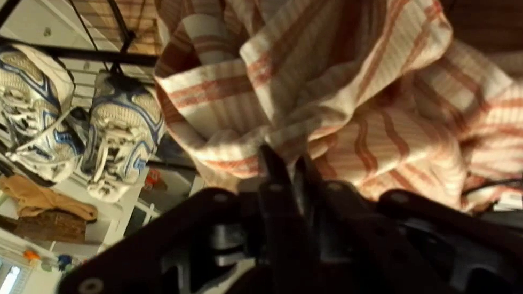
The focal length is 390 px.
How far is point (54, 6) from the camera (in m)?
1.872
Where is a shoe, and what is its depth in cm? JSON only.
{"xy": [29, 79], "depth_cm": 46.6}
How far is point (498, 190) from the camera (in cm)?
45.9
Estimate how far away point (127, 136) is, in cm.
50.2
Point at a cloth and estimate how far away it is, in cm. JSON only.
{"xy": [37, 198], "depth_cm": 181.8}
